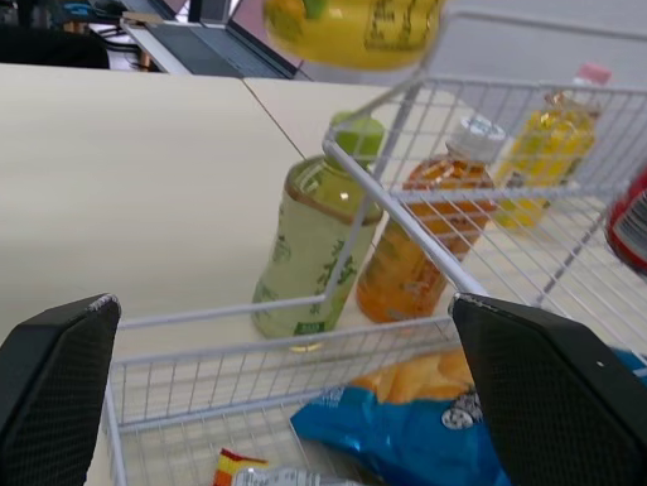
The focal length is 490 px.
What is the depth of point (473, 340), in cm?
9.6
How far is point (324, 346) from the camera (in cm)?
35.5
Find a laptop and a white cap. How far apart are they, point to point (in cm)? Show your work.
Laptop: at (238, 49), depth ≈ 117.3 cm
White cap: at (477, 138), depth ≈ 29.2 cm
Offset across the image ≈ 46.6 cm
Depth offset = 117.3 - 29.2 = 88.1 cm
Distance = √(offset across the image² + depth offset²) = √(46.6² + 88.1²) = 99.7 cm
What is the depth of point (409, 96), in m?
0.182
